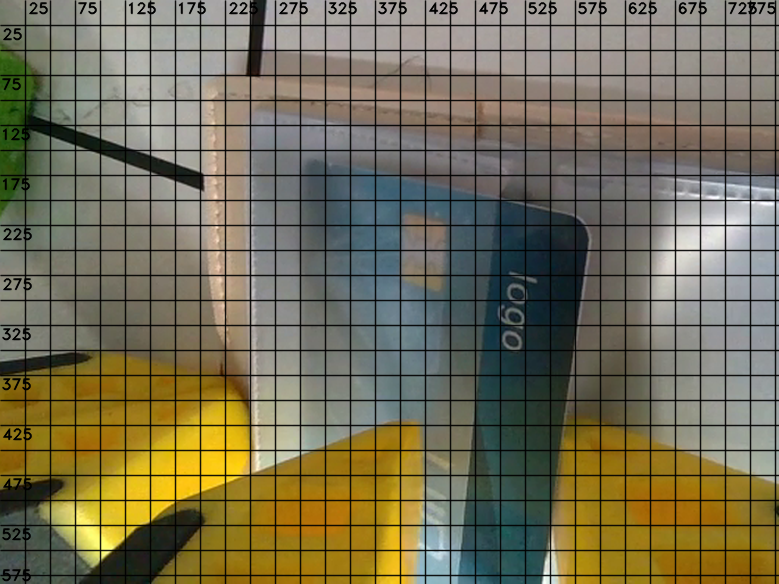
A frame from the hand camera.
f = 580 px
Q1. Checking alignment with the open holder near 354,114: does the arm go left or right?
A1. Left.

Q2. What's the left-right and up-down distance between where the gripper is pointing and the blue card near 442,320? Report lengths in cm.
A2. Left: 0.6 centimetres / up: 1.9 centimetres.

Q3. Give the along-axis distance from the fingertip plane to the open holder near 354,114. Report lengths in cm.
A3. 3.4 centimetres.

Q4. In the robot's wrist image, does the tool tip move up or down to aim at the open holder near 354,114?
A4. Up.

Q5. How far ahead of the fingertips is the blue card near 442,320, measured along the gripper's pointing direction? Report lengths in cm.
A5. 0.9 centimetres.

